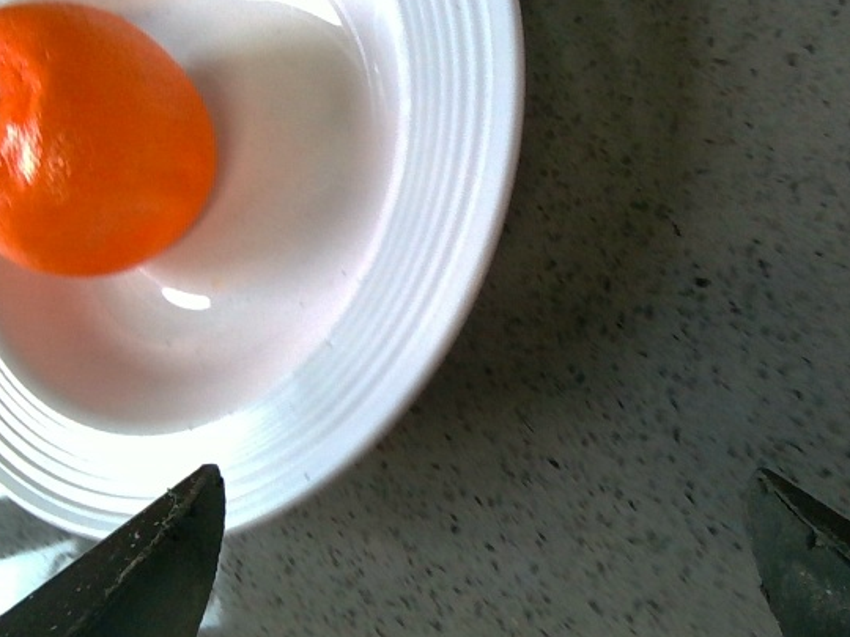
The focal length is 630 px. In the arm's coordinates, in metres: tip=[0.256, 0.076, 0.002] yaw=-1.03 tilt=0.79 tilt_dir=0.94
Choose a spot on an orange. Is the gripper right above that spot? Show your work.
Orange: pixel (73, 137)
Going straight down, the gripper lands at: (555, 478)
Offset right in the picture ≈ -0.101 m
Offset up in the picture ≈ 0.080 m
Picture right, in the arm's axes = (cos(yaw), sin(yaw)) = (cos(-1.03), sin(-1.03)) = (0.515, -0.857)
Picture up, in the arm's axes = (-sin(yaw), cos(yaw)) = (0.857, 0.515)
Move = offset right * picture right + offset up * picture up = -0.101 * (0.515, -0.857) + 0.080 * (0.857, 0.515) = (0.017, 0.128) m
Goal = tip + move = (0.256, 0.076) + (0.017, 0.128) = (0.273, 0.204) m
Length of the move = sqrt(0.017^2 + 0.128^2) = 0.129 m
Lined up (within 0.02 m)? 0.129 >= 0.02, so no
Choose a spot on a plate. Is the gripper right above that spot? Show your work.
Plate: pixel (457, 197)
Going straight down, the gripper lands at: (555, 478)
Offset right in the picture ≈ -0.012 m
Offset up in the picture ≈ 0.061 m
Picture right, in the arm's axes = (cos(yaw), sin(yaw)) = (cos(-1.03), sin(-1.03)) = (0.515, -0.857)
Picture up, in the arm's axes = (-sin(yaw), cos(yaw)) = (0.857, 0.515)
Move = offset right * picture right + offset up * picture up = -0.012 * (0.515, -0.857) + 0.061 * (0.857, 0.515) = (0.046, 0.042) m
Goal = tip + move = (0.256, 0.076) + (0.046, 0.042) = (0.302, 0.118) m
Length of the move = sqrt(0.046^2 + 0.042^2) = 0.062 m
Lined up (within 0.02 m)? 0.062 >= 0.02, so no
